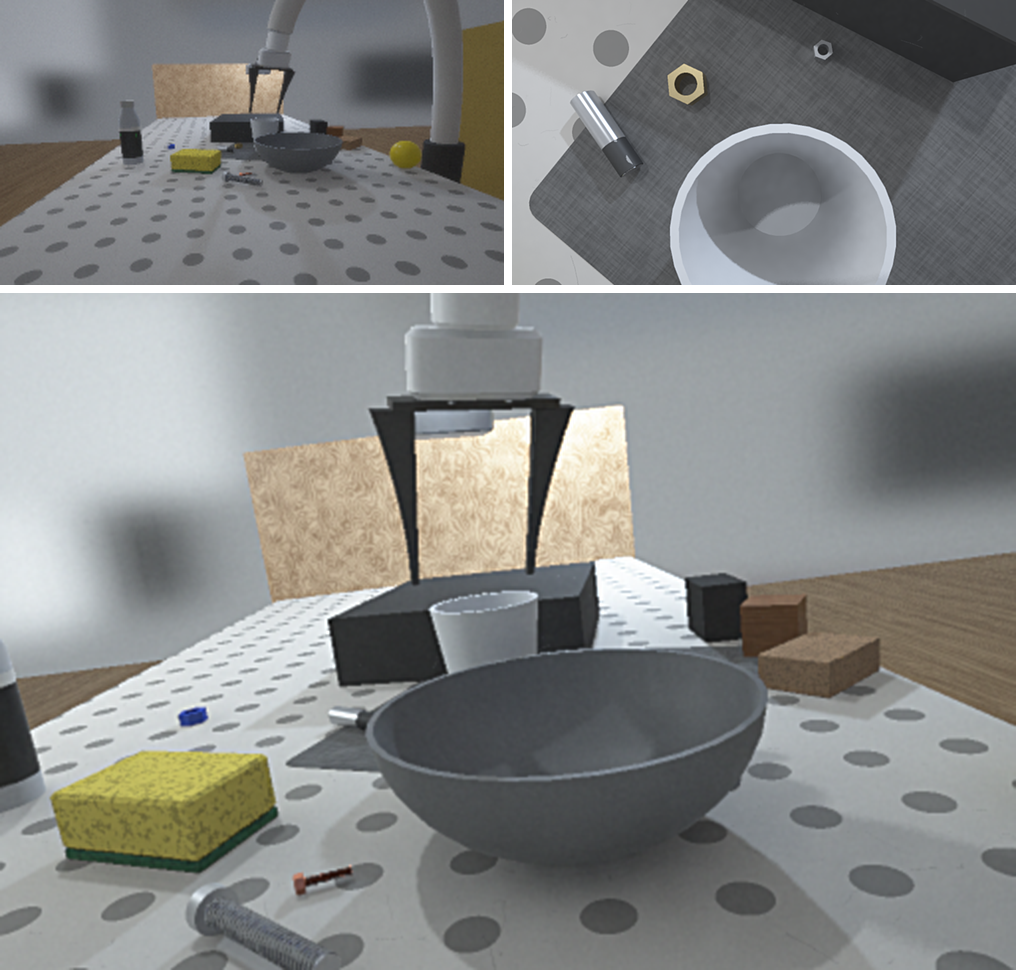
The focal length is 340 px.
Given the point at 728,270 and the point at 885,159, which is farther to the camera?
the point at 885,159

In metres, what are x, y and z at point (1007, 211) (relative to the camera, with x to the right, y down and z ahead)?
(0.138, 0.039, 0.192)

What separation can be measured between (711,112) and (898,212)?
122 mm

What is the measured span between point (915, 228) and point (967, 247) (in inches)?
1.25

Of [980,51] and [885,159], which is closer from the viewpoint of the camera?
[980,51]

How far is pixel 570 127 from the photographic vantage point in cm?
20.0

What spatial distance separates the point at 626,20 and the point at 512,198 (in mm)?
126

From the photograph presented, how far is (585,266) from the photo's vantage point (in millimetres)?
202

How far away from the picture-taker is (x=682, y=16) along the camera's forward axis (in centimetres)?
19.5

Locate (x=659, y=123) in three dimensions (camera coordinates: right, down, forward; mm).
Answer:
(-61, -11, 197)

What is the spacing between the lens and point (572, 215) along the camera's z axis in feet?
0.66

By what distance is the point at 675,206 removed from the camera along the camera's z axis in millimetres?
115

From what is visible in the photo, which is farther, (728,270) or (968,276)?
(968,276)

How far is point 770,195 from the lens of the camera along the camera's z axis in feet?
0.63

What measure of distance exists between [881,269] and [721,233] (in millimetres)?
72

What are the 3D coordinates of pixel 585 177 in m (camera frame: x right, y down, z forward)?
(-0.105, 0.020, 0.200)

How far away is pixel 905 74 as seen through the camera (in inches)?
7.55

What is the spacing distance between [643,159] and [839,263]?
0.405 ft

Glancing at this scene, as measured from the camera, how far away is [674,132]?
0.20m

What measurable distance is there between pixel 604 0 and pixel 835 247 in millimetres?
185

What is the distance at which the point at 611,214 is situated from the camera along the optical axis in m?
0.20
